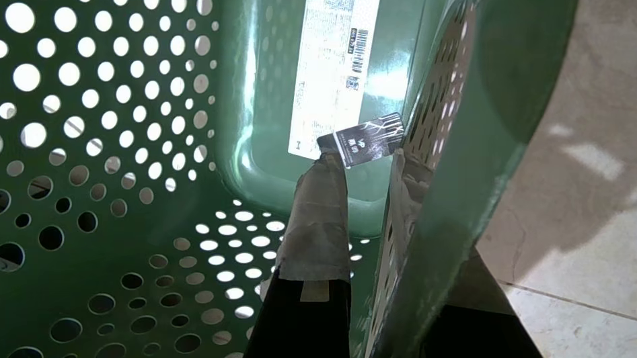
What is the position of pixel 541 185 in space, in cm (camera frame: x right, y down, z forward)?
(20.6, 0.6, 40.4)

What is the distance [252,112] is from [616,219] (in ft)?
1.123

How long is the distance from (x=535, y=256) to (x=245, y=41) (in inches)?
13.39

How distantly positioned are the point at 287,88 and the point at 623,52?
0.897 feet

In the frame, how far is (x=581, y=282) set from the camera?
0.427 meters

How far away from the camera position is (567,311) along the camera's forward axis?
44.3 centimetres

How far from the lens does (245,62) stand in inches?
14.42

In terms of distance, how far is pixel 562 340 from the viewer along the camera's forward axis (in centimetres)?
45.7

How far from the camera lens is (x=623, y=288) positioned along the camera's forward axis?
1.368 ft

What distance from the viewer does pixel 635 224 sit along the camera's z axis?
392 mm

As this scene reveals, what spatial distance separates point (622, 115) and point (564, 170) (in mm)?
64

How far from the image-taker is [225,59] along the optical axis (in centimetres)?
35.9

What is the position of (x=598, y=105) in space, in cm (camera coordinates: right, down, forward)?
(23.5, -6.2, 36.5)

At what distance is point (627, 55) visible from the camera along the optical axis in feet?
1.142

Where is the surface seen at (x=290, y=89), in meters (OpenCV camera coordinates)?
(-0.024, -0.074, 0.367)

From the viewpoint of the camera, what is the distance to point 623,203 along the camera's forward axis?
38.8 cm

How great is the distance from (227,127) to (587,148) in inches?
12.33

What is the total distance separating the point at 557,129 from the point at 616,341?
0.783 ft
